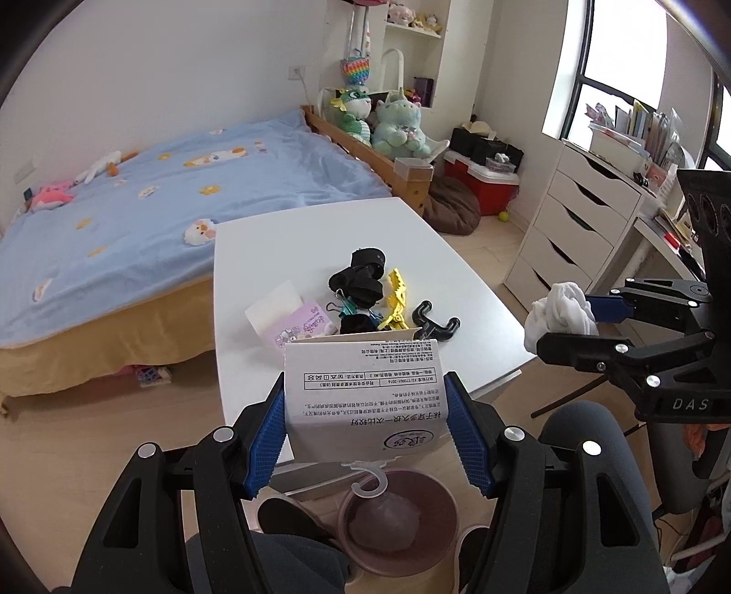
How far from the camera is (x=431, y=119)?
1.354 metres

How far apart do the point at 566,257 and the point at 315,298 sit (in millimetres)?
932

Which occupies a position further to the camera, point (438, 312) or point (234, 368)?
point (438, 312)

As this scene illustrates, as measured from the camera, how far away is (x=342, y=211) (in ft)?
1.499

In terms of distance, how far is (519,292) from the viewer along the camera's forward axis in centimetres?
107.2

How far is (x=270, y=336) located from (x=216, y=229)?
0.268 m

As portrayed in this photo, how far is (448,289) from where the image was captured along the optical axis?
0.349 m

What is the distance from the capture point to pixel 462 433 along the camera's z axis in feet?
0.289

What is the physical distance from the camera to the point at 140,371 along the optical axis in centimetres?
61.4

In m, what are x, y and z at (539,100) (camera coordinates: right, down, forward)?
(0.986, -1.211, 1.054)

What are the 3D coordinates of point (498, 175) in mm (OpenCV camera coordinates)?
(735, -761, 1345)

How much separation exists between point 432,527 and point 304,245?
0.578m

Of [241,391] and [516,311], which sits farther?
[516,311]

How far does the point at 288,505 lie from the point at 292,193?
0.691m

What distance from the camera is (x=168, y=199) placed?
2.062 ft

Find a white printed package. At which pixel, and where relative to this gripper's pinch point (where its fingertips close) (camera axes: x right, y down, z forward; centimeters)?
(363, 400), offset (-0.2, 0.0, -2.8)

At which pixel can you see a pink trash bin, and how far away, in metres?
(399, 526), 0.483 metres

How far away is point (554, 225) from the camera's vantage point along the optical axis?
0.816m

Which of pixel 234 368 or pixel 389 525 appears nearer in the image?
pixel 234 368
